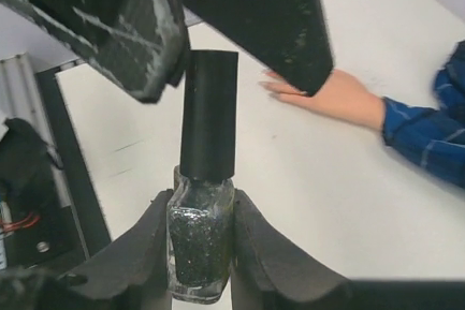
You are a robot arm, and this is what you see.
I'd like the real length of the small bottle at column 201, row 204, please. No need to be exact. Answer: about 7 centimeters
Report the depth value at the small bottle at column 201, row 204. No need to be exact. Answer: about 11 centimeters
